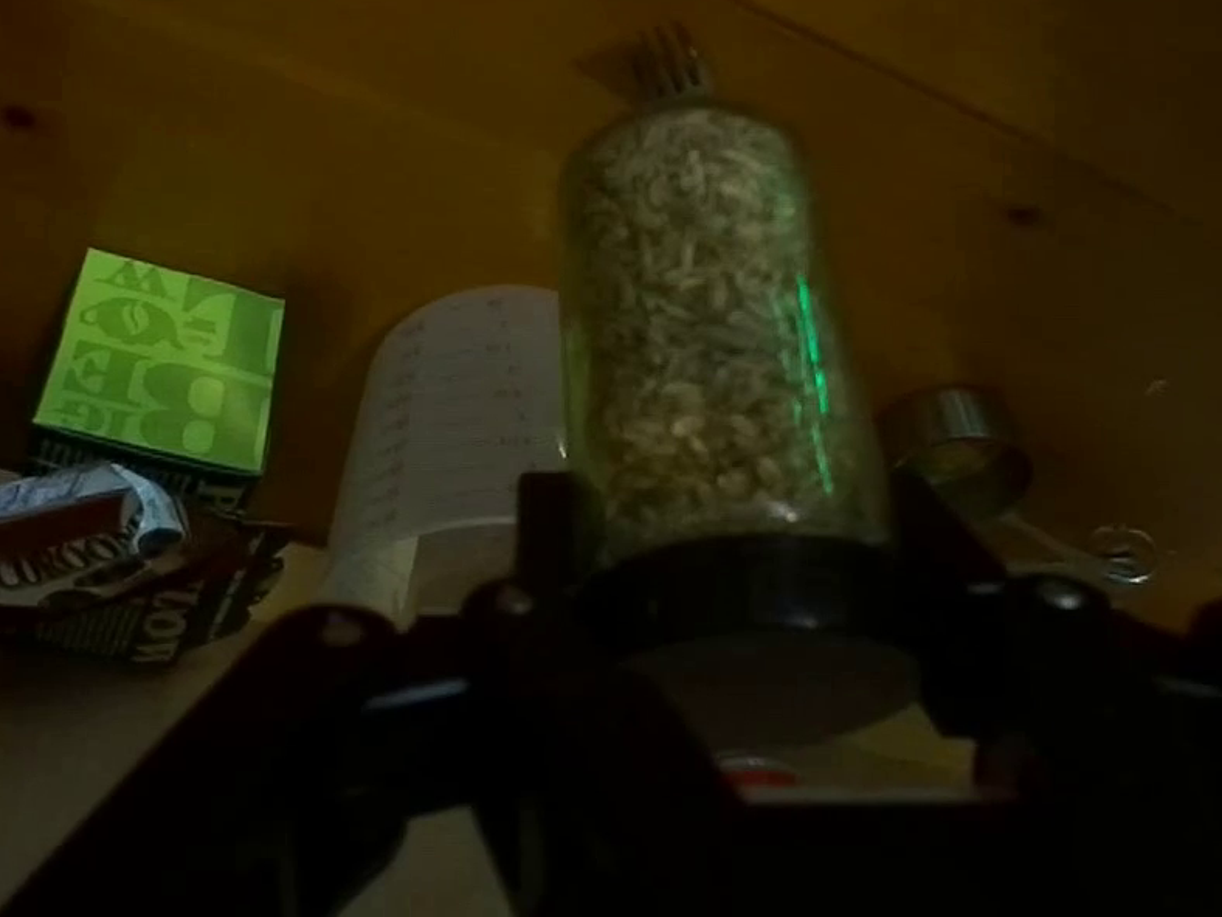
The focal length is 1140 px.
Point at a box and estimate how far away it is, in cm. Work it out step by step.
Location: (160, 376)
Edges: (52, 356), (269, 402)
Apparent span = sqrt((269 - 52)^2 + (402 - 356)^2) = 222 px
True span ≈ 6.7 cm
Distance = focal length * true span / apparent span = 1140 * 6.7 / 222 = 34.4 cm
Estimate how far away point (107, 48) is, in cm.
32.7
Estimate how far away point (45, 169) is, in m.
0.36
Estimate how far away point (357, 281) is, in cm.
39.3
